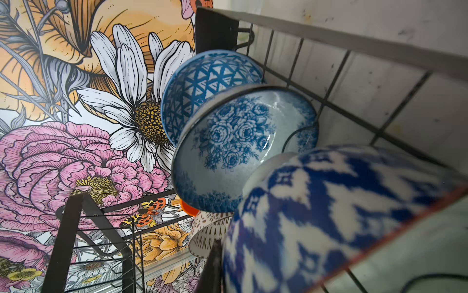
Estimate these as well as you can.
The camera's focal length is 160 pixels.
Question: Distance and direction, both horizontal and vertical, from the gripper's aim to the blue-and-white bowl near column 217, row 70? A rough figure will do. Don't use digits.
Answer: Left one centimetre and up eight centimetres.

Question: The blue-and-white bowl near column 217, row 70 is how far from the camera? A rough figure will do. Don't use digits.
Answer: Seventeen centimetres.

